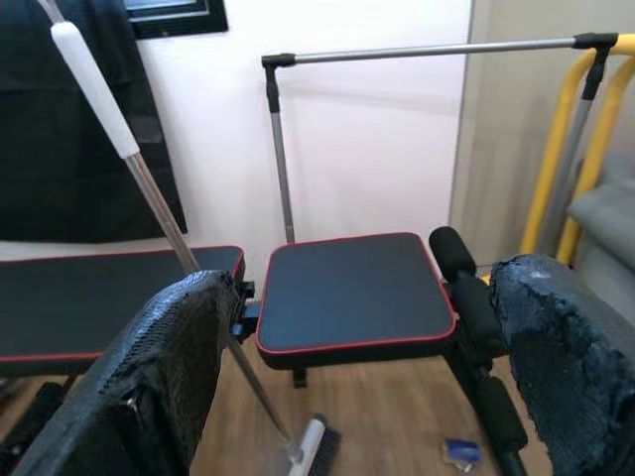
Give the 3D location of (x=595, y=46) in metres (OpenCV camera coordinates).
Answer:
(0.492, -0.330, 0.709)

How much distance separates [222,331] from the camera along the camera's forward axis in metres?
0.092

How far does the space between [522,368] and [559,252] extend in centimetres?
113.3

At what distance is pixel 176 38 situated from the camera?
2.703ft

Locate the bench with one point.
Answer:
(348, 288)

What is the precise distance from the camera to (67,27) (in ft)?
1.141

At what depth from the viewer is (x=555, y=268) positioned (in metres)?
0.085

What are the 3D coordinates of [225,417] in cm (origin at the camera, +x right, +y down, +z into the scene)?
(-21.4, 43.4, 93.9)

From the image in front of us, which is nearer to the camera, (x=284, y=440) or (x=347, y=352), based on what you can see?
(x=347, y=352)

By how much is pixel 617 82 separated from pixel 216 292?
3.374 feet

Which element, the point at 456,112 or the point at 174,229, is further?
the point at 456,112

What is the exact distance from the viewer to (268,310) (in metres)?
0.606

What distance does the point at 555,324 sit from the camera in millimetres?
73

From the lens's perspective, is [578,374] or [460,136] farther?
[460,136]

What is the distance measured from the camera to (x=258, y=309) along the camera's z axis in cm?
66.4

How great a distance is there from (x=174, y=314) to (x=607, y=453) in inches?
3.04

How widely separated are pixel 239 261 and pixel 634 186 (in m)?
0.867

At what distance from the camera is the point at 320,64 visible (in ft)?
2.834

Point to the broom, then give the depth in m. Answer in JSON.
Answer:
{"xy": [159, 214], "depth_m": 0.467}
